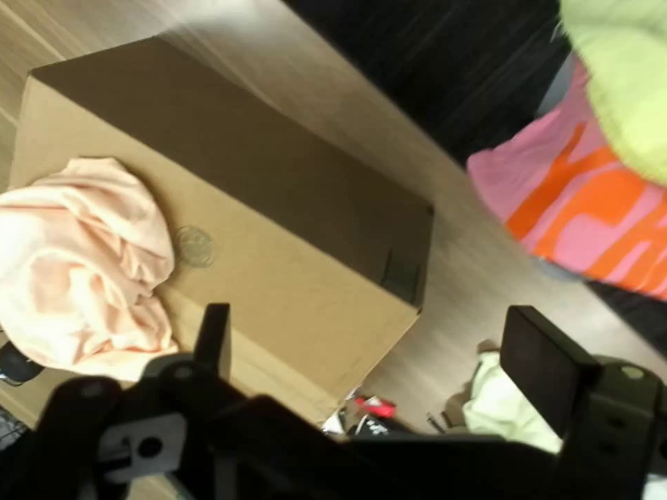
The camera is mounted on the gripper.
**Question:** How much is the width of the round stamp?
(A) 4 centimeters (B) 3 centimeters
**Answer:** A

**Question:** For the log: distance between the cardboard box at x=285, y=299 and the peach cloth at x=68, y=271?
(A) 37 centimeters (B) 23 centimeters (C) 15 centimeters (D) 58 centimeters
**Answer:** B

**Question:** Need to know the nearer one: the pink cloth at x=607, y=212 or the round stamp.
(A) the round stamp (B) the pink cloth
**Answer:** B

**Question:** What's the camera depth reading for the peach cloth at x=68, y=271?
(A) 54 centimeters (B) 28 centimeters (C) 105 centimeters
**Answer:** A

